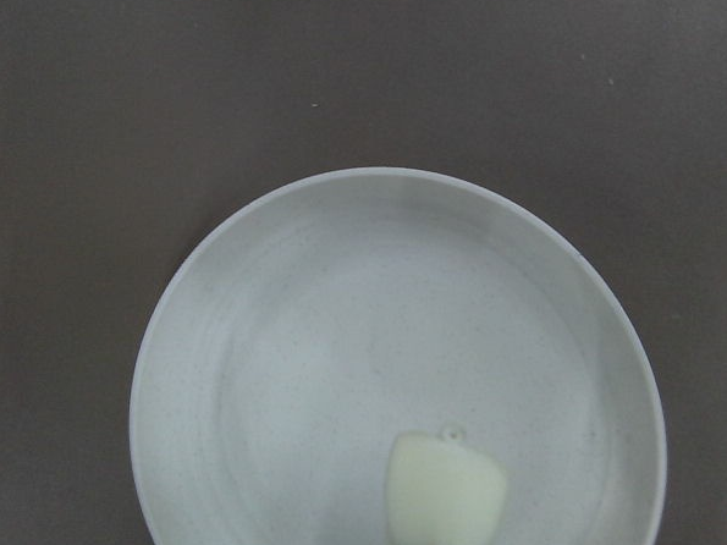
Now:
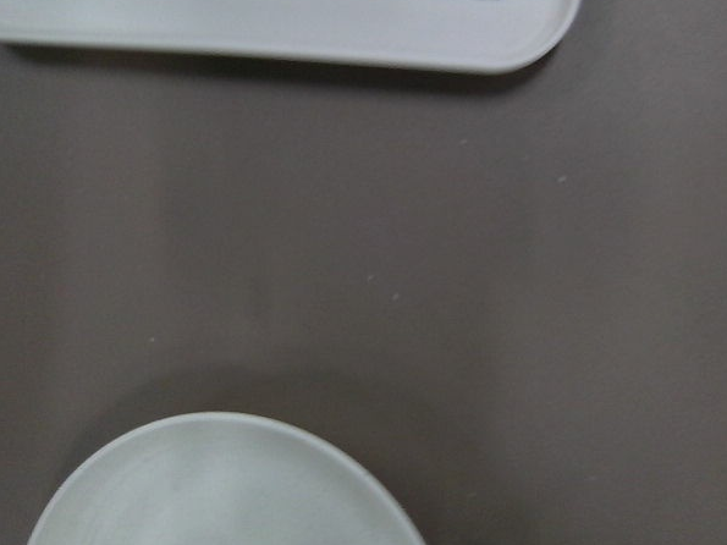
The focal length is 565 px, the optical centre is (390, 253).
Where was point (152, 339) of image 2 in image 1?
[316, 104]
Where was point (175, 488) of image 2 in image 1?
[325, 267]
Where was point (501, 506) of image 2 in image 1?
[705, 327]
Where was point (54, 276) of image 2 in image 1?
[212, 27]
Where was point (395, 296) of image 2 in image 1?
[611, 78]
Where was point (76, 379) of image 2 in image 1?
[224, 142]
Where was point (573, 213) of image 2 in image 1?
out of view
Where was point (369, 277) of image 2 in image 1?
[583, 55]
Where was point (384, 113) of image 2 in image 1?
out of view
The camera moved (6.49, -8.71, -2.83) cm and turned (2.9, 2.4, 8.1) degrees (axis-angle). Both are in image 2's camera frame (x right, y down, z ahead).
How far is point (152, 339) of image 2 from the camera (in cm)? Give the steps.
Match in image 1: (316, 104)
Lens distortion: small
With the camera's turn undone = (316, 104) rotated by (-2.9, -2.4, -8.1) degrees = (275, 147)
Shift in y = 147 - 339 = -192 px
Pixels from centre = 147 - 253 = -106 px
Depth = (focal length * move down - pixels from centre * move ahead) / shift = (565 * (-8.71) - (-106) * (-2.83)) / (-192) = (-4921.15 - 299.98) / (-192) = -5221.13 / (-192) = 27.2 cm
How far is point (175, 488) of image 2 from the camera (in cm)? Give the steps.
Match in image 1: (325, 267)
Lens distortion: small
With the camera's turn undone = (325, 267) rotated by (-2.9, -2.4, -8.1) degrees = (305, 307)
Shift in y = 307 - 488 = -181 px
Pixels from centre = 307 - 253 = 54 px
Depth = (focal length * move down - pixels from centre * move ahead) / shift = (565 * (-8.71) - 54 * (-2.83)) / (-181) = (-4921.15 - (-152.82)) / (-181) = -4768.33 / (-181) = 26.3 cm
